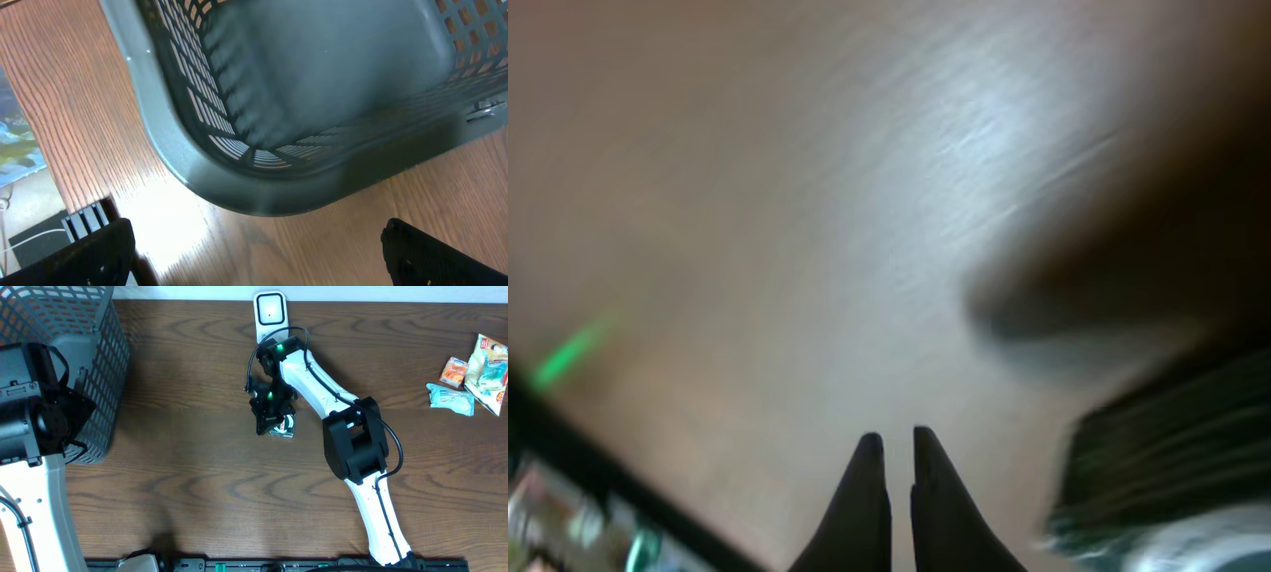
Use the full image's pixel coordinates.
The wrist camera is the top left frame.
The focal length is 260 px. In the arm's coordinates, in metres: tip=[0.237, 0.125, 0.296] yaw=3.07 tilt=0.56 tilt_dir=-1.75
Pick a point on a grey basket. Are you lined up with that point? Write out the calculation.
Grey basket: pixel (239, 183)
Spot straight below the gripper: (248, 214)
Error right in the picture ≈ -0.005 m
Error up in the picture ≈ 0.017 m
Picture right, in the arm's axes = (cos(yaw), sin(yaw)) = (cos(3.07), sin(3.07)) = (-0.997, 0.072)
Picture up, in the arm's axes = (-sin(yaw), cos(yaw)) = (-0.072, -0.997)
Move = error right · picture right + error up · picture up = -0.005 · (-0.997, 0.072) + 0.017 · (-0.072, -0.997) = (0.004, -0.017) m
Target = tip + move = (0.237, 0.125) + (0.004, -0.017) = (0.241, 0.108) m
Length of the move = √(0.004² + (-0.017)²) = 0.017 m
Lined up (within 0.02 m)? 0.017 < 0.02, so yes
